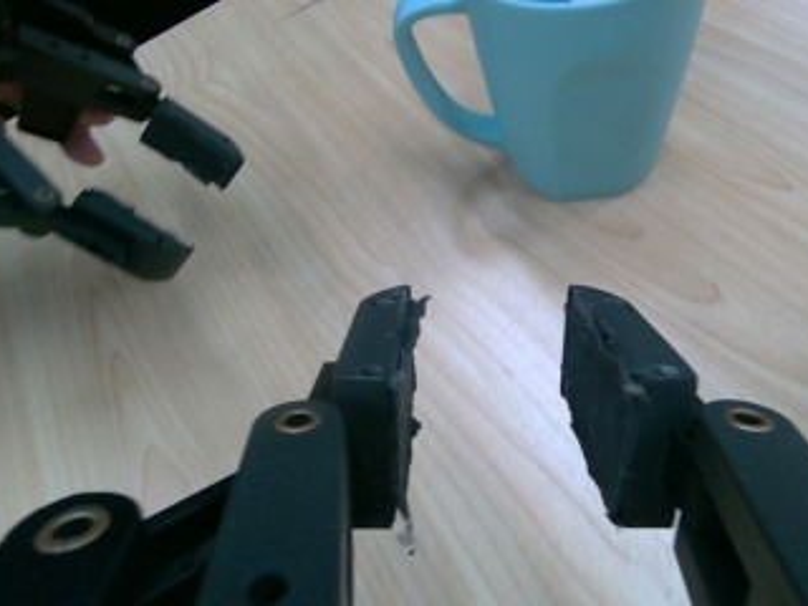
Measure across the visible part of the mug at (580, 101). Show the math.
Actual size ≈ 10.2 cm
Endpoints: (425, 101), (675, 101)
Size in pixels = 675 − 425 = 250 px
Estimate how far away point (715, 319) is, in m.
0.210
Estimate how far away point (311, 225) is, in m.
0.281
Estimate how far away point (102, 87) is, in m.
0.215
